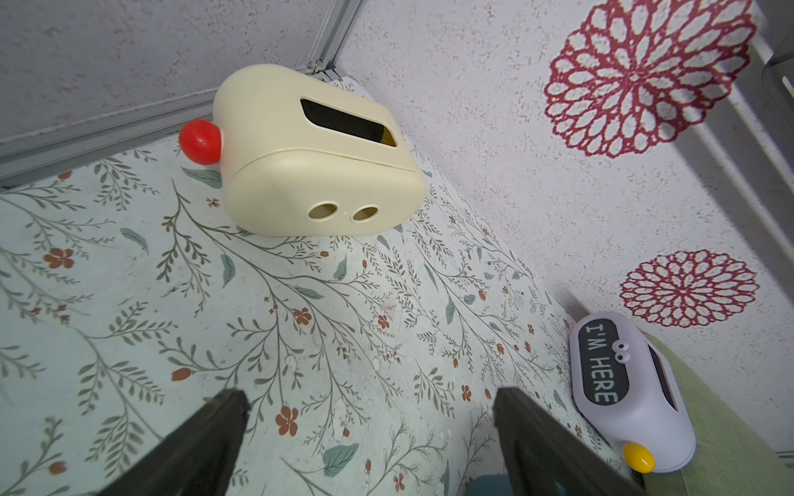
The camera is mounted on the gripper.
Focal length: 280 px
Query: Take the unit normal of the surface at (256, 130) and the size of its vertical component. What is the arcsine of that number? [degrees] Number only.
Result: 44
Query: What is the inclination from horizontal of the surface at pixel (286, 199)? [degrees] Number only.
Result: 88
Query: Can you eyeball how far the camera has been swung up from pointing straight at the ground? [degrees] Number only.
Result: 49
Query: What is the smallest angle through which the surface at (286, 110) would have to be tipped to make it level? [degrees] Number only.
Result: 12
